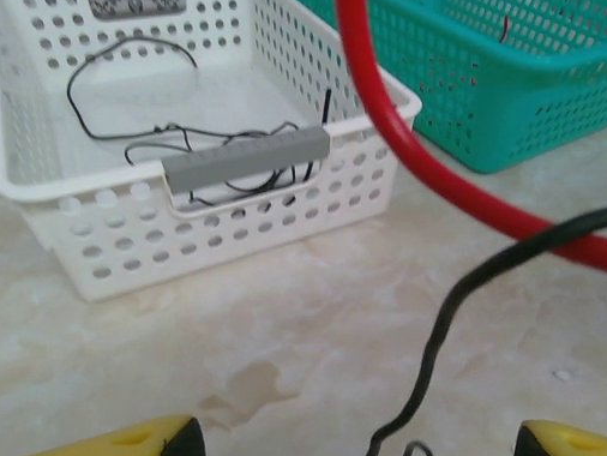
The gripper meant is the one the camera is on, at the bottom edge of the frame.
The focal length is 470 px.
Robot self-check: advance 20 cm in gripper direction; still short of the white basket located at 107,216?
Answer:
no
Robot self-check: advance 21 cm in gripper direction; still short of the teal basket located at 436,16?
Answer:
yes
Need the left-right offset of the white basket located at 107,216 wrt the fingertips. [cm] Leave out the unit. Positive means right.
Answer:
-11.4
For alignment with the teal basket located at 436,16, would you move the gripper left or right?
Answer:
right
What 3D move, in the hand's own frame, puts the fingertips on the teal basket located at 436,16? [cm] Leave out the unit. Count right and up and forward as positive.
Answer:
(4.9, 8.6, 27.0)
